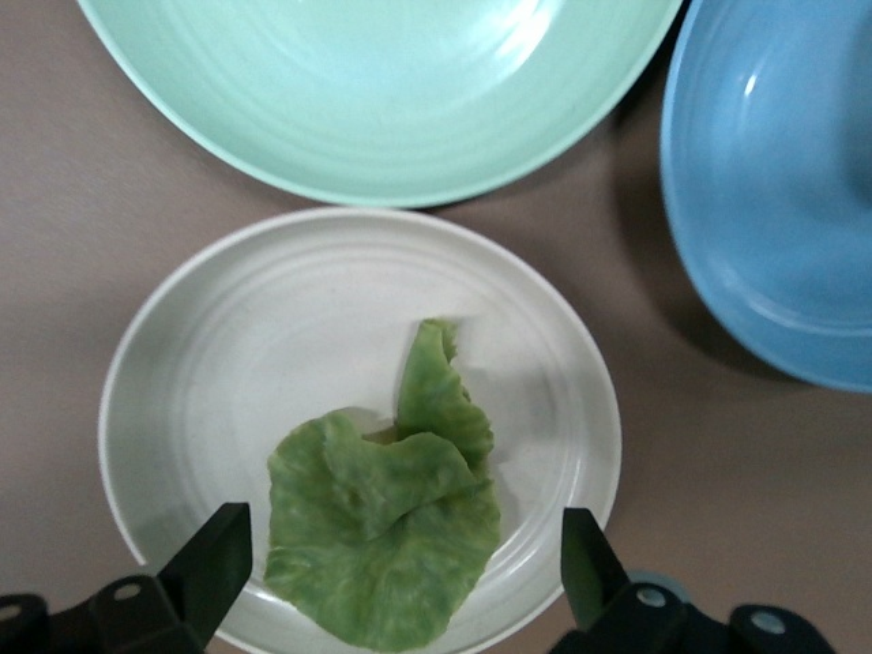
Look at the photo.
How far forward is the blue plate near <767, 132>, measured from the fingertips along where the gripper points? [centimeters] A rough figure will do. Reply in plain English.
Ignoring sideways offset, the blue plate near <767, 132> is ahead of the fingertips along the approach axis by 4 centimeters.

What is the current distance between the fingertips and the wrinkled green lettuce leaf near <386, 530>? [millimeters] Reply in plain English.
The wrinkled green lettuce leaf near <386, 530> is located 65 millimeters from the end effector's fingertips.

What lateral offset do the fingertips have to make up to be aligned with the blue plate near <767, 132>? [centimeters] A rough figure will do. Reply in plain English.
To be in line with the blue plate near <767, 132>, the fingertips should slide 13 centimeters to the right.

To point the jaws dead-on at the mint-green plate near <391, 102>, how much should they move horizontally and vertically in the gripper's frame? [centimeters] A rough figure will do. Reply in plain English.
The in-plane displacement from the gripper axis to the mint-green plate near <391, 102> amounts to 1 centimeter to the left and 14 centimeters up.

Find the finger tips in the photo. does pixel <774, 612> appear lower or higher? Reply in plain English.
Pixel <774, 612> is lower in the photo.

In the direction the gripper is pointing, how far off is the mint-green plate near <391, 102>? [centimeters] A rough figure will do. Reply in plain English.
The fingertips would draw even with the mint-green plate near <391, 102> after a forward move of 3 centimeters.

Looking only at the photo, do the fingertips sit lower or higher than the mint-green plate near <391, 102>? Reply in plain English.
In the photo, the fingertips appear lower than the mint-green plate near <391, 102>.

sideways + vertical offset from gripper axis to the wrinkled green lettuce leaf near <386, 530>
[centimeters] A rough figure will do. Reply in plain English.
To line the gripper up with the wrinkled green lettuce leaf near <386, 530> in its own frame, it should move 1 centimeter to the left and 3 centimeters down.

